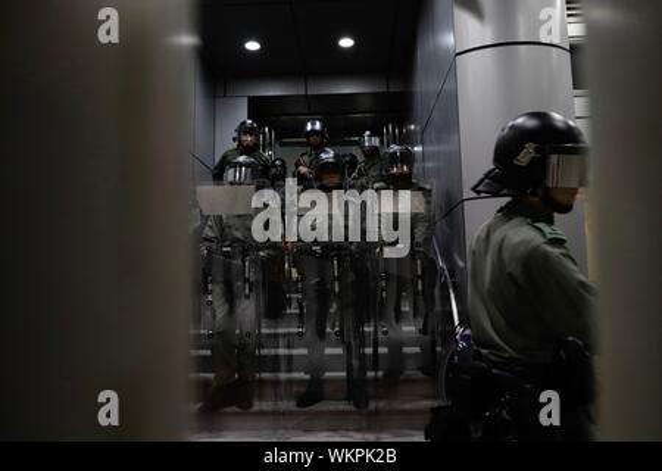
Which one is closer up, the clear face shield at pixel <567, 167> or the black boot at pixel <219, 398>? The clear face shield.
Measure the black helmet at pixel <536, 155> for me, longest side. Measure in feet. Around 1.2 ft.
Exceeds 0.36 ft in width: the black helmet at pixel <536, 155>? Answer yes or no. Yes.
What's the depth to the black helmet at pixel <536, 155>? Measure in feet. Around 8.5 ft.
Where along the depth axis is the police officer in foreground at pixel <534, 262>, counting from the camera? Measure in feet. Around 7.5 ft.
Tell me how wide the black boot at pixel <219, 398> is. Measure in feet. Around 0.4 ft.
